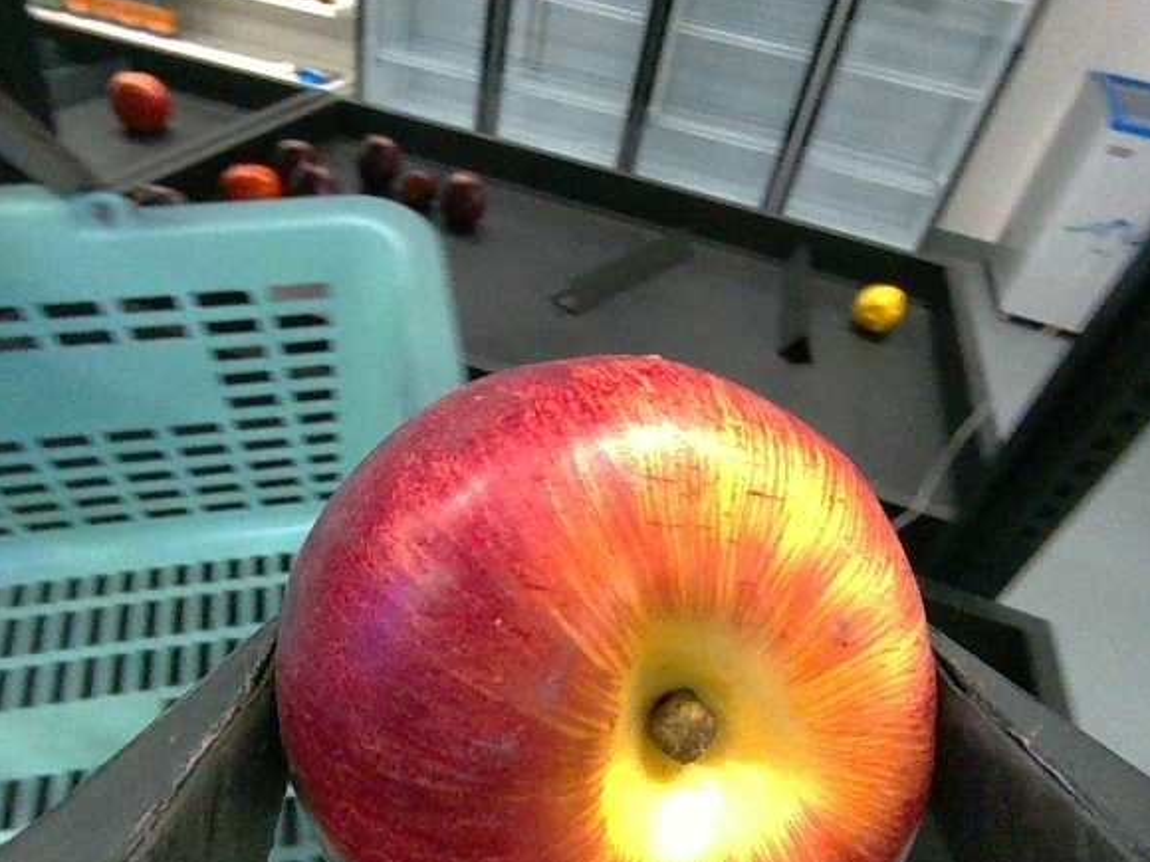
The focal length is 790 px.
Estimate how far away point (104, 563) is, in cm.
41.0
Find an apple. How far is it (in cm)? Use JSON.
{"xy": [556, 585], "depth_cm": 7.0}
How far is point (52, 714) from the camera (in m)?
0.361
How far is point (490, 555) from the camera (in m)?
0.070
